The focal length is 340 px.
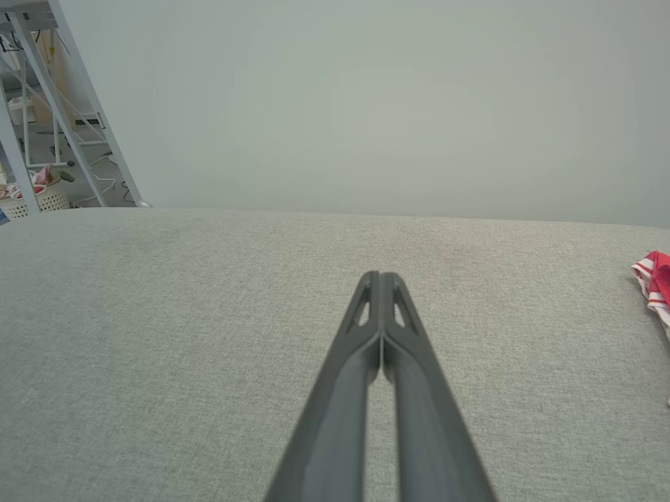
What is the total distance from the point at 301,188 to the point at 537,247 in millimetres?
487

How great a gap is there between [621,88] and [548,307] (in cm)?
41.6

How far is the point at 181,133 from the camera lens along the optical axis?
751 mm

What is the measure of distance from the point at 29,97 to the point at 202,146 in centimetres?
230.5

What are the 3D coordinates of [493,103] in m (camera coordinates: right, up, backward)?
(0.254, 0.238, -0.528)

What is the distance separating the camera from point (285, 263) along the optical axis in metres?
0.377

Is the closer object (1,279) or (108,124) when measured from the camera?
(1,279)

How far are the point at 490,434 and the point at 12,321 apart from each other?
17.04 inches

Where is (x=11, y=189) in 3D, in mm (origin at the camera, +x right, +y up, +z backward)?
(-1313, 251, -1464)

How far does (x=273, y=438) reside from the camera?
0.220m

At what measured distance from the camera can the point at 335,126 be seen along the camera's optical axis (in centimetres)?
63.5

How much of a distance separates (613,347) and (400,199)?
1.555 ft

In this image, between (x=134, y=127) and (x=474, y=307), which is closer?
(x=474, y=307)

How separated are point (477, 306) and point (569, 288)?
0.096 metres

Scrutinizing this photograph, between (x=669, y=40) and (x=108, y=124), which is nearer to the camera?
(x=669, y=40)

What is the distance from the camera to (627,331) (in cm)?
25.4

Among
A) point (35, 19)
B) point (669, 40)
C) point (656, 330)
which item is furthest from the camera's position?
point (35, 19)

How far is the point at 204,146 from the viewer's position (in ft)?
2.463

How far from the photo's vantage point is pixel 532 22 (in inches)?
17.87

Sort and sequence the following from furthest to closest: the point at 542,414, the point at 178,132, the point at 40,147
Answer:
the point at 40,147 > the point at 178,132 > the point at 542,414

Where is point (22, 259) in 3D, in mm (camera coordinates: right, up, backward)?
(-389, -11, -451)

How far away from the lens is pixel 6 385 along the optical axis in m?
0.283

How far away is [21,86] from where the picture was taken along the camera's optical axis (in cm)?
216.2
